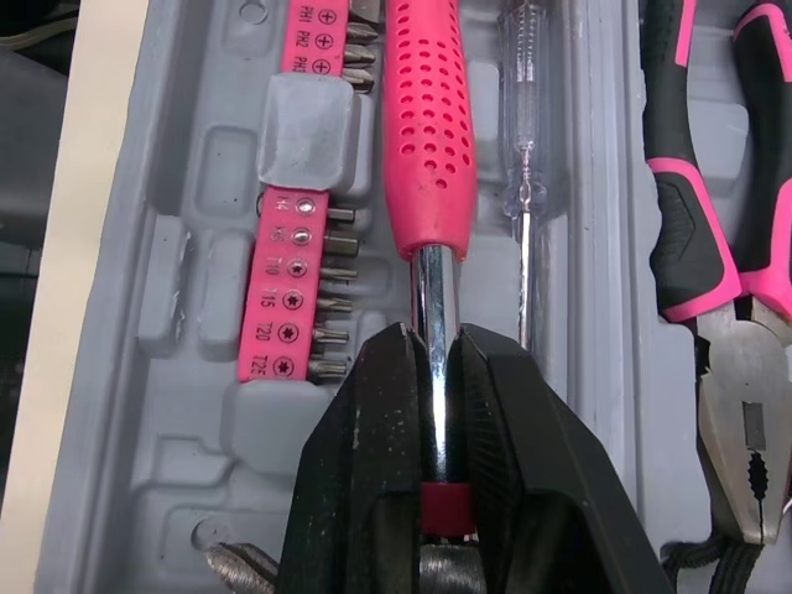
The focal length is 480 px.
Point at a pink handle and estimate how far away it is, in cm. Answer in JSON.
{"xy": [430, 145], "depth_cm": 10.5}
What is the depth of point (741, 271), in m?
0.130
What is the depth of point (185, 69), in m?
0.125
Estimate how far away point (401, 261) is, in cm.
12.3
